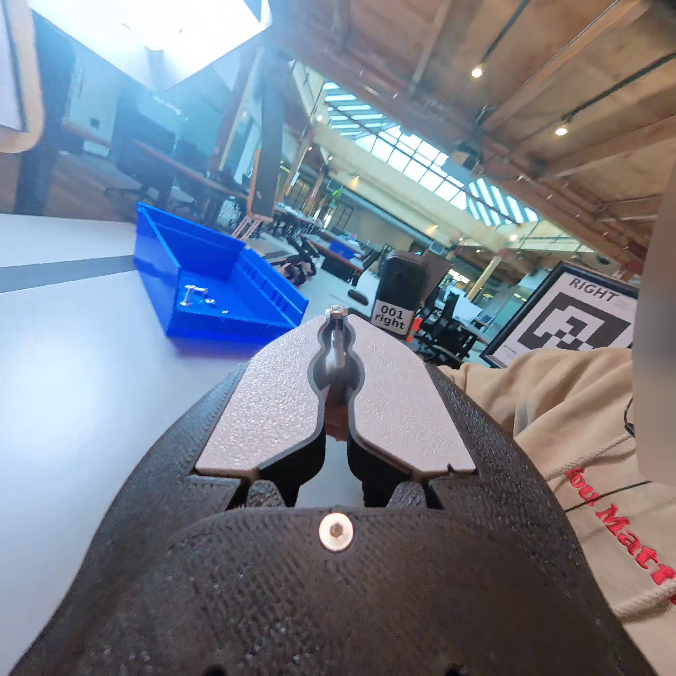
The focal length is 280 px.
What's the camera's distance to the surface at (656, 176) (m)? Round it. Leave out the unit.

3.4

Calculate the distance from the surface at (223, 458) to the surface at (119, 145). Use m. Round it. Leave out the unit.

6.7

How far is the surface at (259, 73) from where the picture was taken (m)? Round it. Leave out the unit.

4.9

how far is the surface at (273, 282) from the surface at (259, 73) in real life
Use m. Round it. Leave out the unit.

6.3

